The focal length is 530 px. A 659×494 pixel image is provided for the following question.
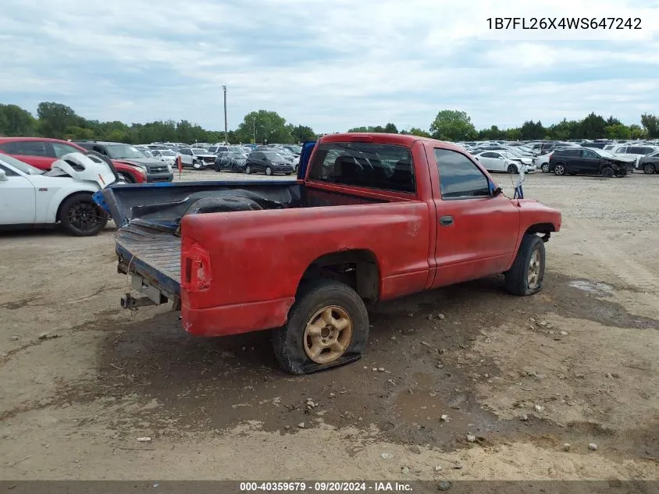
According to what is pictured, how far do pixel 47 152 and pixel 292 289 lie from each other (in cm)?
1105

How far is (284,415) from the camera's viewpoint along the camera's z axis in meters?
3.48

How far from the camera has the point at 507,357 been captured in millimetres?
4425

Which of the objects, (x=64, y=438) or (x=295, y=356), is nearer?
(x=64, y=438)

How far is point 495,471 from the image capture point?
2917mm

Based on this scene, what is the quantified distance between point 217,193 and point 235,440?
10.3 ft

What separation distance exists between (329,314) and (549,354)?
1.97 metres

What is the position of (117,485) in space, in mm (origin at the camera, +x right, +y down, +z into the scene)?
(-1110, 1247, 2763)

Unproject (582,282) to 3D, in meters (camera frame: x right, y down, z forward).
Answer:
(3.24, 0.45, 6.78)

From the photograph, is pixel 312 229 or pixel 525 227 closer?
pixel 312 229

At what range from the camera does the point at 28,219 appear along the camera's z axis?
29.4 ft

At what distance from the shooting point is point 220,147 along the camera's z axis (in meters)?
39.8

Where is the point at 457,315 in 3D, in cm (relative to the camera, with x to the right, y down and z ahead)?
(133, 71, 545)

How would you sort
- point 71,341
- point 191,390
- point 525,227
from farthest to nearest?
point 525,227 > point 71,341 > point 191,390

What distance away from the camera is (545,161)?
30710mm

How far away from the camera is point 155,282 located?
385 cm

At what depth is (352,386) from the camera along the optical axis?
3879 millimetres

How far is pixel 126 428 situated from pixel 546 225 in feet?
16.5

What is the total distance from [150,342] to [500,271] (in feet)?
11.8

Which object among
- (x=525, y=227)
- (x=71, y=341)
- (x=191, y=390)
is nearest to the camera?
(x=191, y=390)

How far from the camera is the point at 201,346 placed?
15.1 ft

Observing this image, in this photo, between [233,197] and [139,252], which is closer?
[139,252]

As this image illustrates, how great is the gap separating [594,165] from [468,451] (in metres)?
28.0
